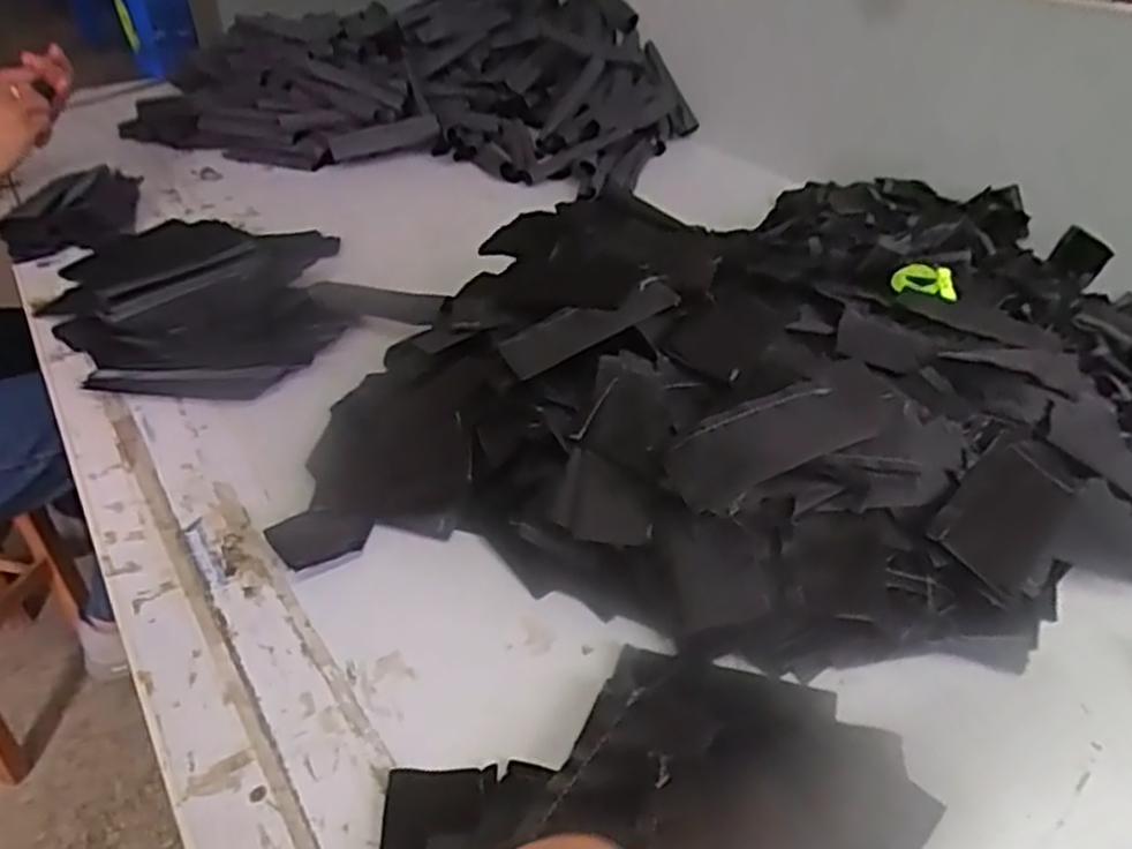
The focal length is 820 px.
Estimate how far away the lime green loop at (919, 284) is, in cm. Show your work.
Endpoints: (890, 282), (957, 293)
Physical size ~ 5.7 cm
Apparent size = sqrt((957 - 890)**2 + (293 - 282)**2) = 68 px
Distance = focal length * physical size / apparent size = 820 * 5.7 / 68 = 68.7 cm
